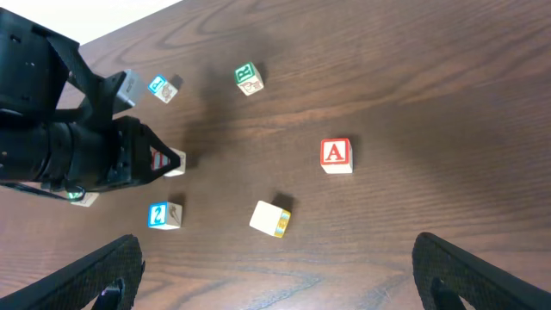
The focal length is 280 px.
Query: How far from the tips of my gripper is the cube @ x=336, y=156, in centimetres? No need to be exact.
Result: 22 centimetres
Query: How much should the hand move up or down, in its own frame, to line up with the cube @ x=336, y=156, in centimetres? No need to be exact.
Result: down: 5 centimetres
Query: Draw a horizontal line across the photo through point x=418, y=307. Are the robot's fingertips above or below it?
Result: above
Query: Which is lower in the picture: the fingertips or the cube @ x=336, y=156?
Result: the fingertips
